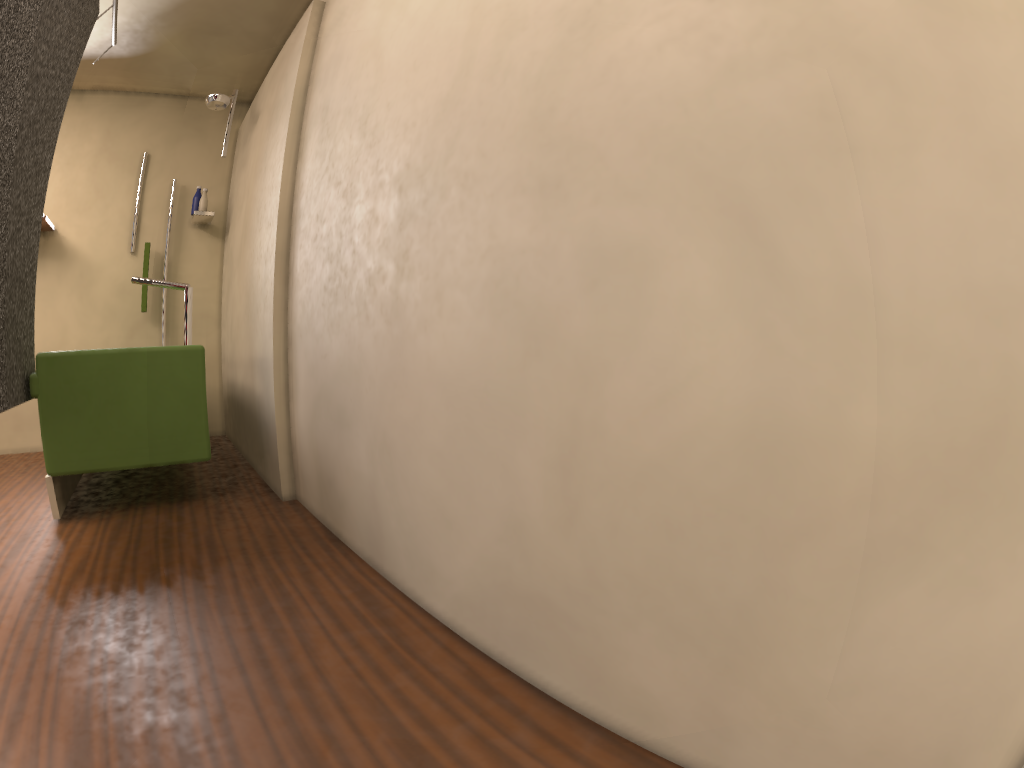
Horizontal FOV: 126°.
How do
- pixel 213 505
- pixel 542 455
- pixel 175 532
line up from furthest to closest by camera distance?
pixel 213 505
pixel 175 532
pixel 542 455

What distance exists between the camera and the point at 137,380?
127.8 cm

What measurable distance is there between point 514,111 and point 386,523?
0.943 m

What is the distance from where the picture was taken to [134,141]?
2094 mm

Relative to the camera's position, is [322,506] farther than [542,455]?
Yes

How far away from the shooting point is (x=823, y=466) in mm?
391

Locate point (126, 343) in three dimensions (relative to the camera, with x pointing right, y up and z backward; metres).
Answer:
(-2.486, 0.261, -2.272)

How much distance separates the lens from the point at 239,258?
7.144 ft

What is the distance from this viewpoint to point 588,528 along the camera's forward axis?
2.044 ft

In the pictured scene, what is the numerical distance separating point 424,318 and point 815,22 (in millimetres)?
811

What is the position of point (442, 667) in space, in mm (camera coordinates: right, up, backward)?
(-133, -543, -772)

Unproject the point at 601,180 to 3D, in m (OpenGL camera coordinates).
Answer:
(0.119, 0.271, -0.572)

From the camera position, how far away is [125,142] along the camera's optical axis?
2.050 metres

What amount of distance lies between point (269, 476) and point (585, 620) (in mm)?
1628

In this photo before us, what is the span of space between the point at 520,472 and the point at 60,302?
10.382 ft

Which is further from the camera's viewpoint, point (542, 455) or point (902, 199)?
point (542, 455)

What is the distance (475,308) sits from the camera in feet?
2.552

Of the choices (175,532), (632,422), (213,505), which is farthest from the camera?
(213,505)

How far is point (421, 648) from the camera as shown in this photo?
830 millimetres

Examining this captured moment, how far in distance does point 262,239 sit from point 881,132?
2058mm

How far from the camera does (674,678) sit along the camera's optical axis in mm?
517

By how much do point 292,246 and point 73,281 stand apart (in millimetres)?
1992

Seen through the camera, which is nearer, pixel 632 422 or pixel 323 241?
pixel 632 422
